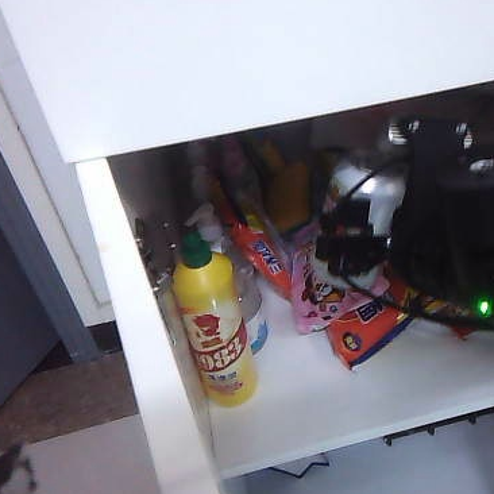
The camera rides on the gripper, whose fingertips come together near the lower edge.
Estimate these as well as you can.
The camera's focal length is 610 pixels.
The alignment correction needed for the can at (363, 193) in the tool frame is 0.04 m right and 0.12 m down.
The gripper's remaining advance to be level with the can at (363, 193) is 0.36 m.
